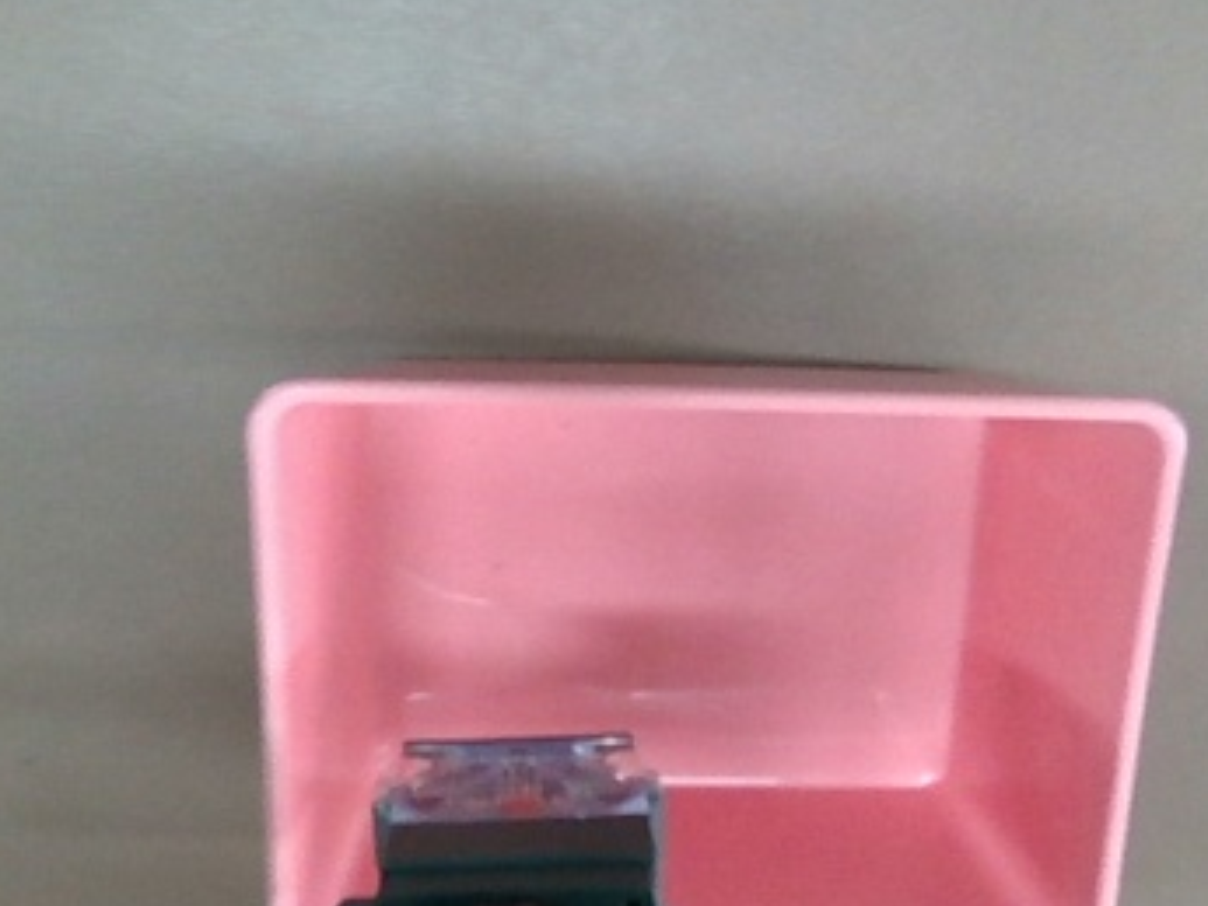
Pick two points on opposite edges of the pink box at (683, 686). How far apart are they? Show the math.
Real size: about 14.5 cm
Endpoints: (263, 679), (1141, 695)
Size in pixels = sqrt((1141 - 263)^2 + (695 - 679)^2) = 878 px
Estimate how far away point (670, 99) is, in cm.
26.2
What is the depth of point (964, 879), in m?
0.274
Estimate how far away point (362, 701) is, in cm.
28.1
